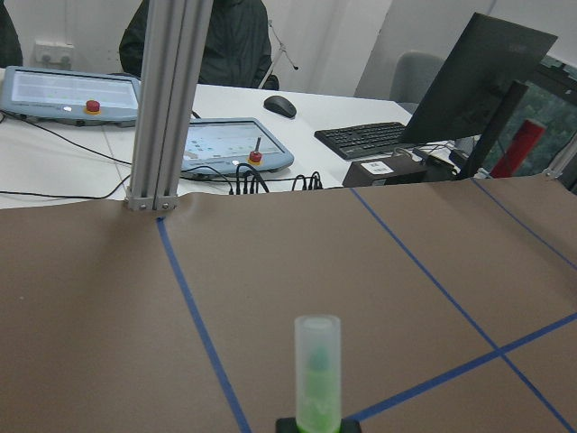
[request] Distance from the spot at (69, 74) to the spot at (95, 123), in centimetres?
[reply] approx 21.4 cm
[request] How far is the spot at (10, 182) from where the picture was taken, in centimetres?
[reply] Looks like 73.0 cm.
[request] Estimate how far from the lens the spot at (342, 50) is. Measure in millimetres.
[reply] Approximately 2409 mm.
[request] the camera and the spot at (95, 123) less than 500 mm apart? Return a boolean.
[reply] false
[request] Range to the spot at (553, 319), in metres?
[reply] Somewhere near 0.698 m.
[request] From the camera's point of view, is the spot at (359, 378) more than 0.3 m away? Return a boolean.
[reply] true
